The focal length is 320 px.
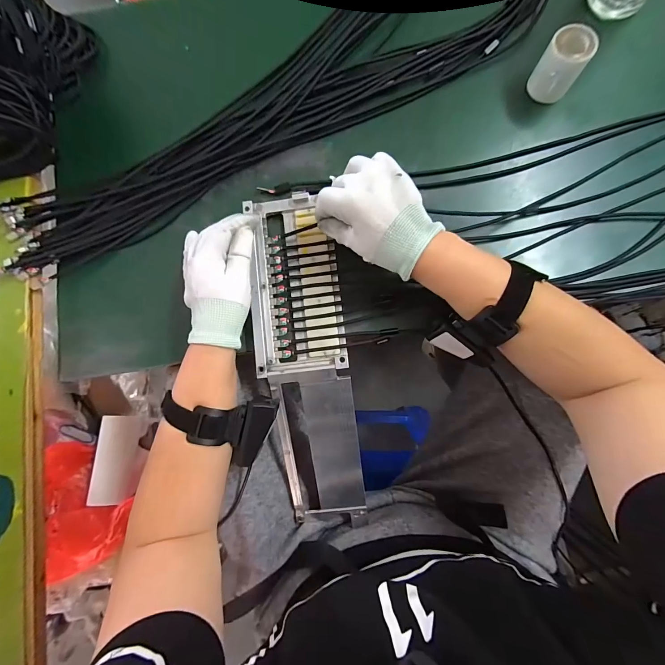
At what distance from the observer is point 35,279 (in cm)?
38.0

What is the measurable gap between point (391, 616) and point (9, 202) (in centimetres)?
57.0

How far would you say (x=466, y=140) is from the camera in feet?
1.255

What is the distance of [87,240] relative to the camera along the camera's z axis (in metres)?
0.387

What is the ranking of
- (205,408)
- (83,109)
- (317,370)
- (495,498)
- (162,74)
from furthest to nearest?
(162,74), (83,109), (495,498), (317,370), (205,408)

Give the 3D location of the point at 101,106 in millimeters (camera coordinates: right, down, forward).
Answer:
(-327, -319, 452)

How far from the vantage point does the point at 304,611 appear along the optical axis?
241 millimetres

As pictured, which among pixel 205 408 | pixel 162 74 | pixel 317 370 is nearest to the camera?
pixel 205 408

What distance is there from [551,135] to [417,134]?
15.2cm

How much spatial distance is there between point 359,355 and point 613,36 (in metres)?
0.922

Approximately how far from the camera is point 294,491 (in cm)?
38.7

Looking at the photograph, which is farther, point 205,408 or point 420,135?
point 420,135

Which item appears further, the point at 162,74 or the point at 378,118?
the point at 162,74

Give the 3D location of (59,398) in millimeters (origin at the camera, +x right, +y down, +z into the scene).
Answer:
(-578, 139, 677)

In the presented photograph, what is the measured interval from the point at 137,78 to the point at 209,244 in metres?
0.370

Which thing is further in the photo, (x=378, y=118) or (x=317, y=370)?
(x=378, y=118)

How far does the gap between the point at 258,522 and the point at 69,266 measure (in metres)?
0.383

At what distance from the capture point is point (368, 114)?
1.274 feet

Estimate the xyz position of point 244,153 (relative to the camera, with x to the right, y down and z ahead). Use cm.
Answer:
(-10.7, -21.8, 38.9)

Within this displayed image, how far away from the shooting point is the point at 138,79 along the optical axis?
0.477 metres

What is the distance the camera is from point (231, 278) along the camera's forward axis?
31.9 cm

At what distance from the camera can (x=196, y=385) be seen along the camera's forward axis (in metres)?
0.308

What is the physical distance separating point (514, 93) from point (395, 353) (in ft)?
2.594
